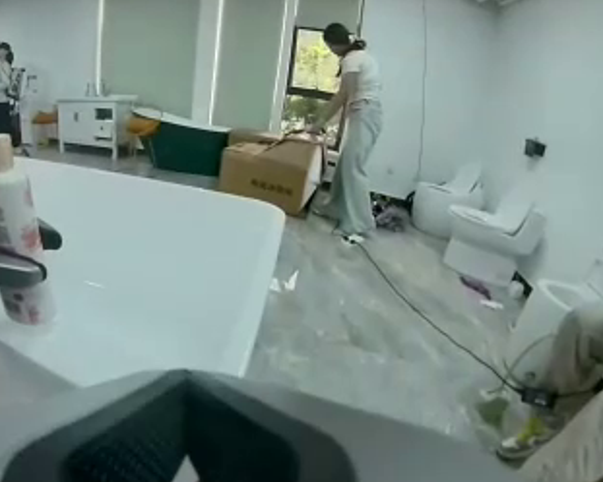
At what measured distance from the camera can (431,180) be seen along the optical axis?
351.4 centimetres

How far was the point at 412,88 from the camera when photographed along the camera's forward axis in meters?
3.173

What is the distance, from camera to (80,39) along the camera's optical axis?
2.713 m

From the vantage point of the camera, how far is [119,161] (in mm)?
2973

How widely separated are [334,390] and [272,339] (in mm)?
308

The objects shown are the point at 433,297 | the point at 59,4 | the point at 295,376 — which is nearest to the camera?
the point at 295,376

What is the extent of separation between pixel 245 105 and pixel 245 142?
2.771ft

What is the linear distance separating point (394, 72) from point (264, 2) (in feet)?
5.425

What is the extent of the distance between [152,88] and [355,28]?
8.486ft

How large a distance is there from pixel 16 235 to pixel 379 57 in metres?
3.728

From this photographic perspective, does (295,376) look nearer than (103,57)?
Yes

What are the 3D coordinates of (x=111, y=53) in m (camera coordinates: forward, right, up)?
(2.886, -2.320, 2.550)

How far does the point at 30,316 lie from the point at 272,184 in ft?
7.164

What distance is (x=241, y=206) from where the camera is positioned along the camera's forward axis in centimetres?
84.1

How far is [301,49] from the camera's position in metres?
3.158

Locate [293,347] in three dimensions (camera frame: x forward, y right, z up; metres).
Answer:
(1.164, -0.017, -0.423)

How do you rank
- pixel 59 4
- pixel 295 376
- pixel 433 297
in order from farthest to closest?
pixel 59 4, pixel 433 297, pixel 295 376

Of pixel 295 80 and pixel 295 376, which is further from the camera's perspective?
pixel 295 80

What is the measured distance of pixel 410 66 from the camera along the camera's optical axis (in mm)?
3088

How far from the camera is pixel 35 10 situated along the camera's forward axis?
2.381 metres

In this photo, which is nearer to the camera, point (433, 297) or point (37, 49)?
point (433, 297)

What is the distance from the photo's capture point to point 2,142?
167 mm

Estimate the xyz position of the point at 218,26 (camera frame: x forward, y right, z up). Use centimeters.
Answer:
(288.4, -80.8, 253.6)
